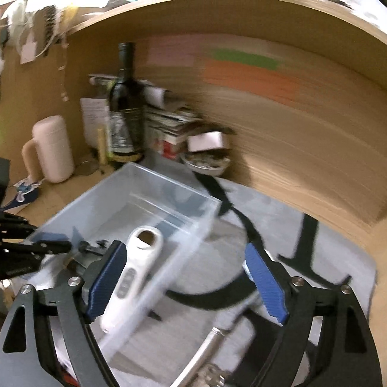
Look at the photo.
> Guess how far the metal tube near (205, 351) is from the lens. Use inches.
6.0 in.
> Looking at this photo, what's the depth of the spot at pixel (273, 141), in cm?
36.8 cm.
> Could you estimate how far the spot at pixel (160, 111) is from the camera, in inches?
Approximately 14.3 in.
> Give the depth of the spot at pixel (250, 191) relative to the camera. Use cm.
Roughly 38.7 cm.
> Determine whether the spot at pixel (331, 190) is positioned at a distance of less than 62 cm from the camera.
yep
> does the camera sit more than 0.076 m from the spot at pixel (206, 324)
yep
